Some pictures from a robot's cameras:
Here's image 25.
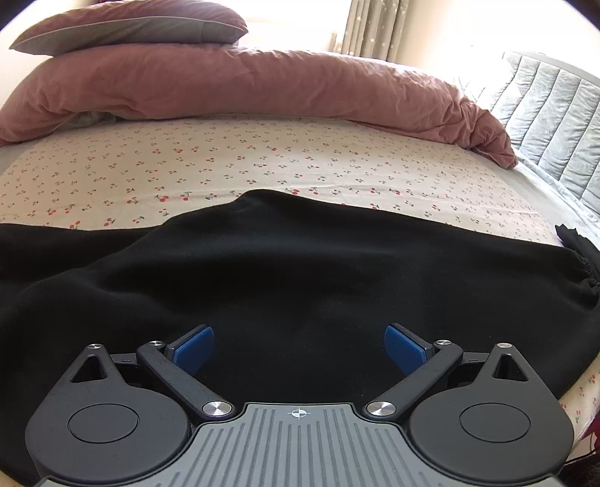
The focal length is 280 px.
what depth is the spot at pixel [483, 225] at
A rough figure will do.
About 383 mm.

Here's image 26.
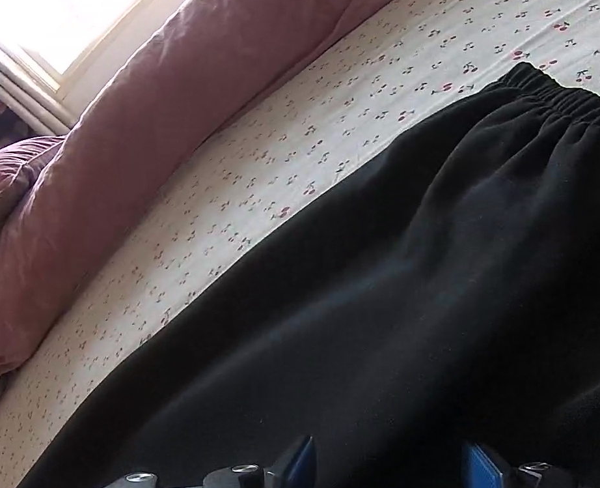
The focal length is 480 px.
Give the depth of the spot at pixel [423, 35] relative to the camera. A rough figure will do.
About 456 mm.

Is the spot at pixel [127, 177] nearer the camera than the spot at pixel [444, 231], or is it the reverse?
The spot at pixel [444, 231].

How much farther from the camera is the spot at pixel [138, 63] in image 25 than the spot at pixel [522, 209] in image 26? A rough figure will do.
253 mm.

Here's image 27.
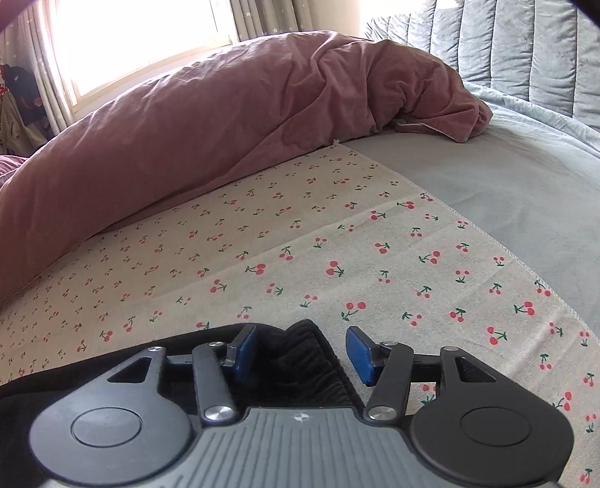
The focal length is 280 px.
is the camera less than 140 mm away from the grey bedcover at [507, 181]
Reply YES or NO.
NO.

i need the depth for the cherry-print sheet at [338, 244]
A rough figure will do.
About 240 mm.

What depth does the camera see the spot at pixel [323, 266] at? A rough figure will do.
About 223 mm.

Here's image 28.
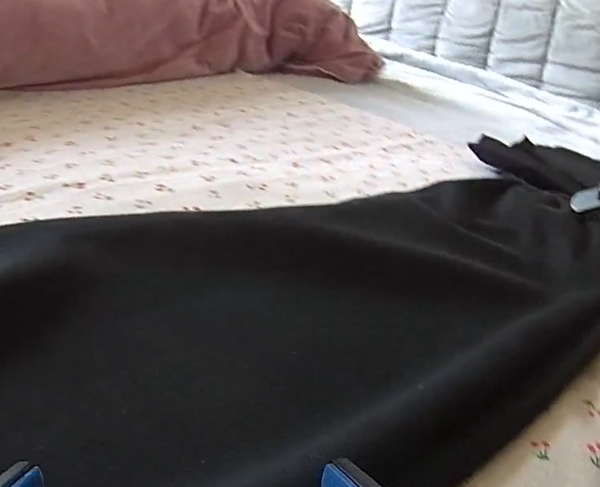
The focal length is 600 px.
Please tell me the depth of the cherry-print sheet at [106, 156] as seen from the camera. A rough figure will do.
About 513 mm.

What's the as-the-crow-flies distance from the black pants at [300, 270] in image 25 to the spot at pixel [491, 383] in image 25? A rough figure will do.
About 183 mm.

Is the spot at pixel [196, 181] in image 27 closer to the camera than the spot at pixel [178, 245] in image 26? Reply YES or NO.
YES.

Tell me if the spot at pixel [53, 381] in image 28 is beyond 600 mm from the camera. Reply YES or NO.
NO.

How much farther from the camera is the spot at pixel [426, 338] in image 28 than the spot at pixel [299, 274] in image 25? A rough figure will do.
79 mm.

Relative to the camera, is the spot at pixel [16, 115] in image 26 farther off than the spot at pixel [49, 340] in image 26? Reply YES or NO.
YES.

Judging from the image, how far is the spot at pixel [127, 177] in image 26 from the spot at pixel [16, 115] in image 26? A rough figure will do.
About 2146 mm.

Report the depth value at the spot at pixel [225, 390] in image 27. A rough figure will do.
About 66 mm.

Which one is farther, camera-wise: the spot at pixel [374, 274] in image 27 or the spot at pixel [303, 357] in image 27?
The spot at pixel [374, 274] in image 27.

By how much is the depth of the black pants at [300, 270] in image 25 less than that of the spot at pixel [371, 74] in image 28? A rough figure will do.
904 mm.

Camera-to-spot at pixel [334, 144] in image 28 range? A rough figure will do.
About 687 mm.

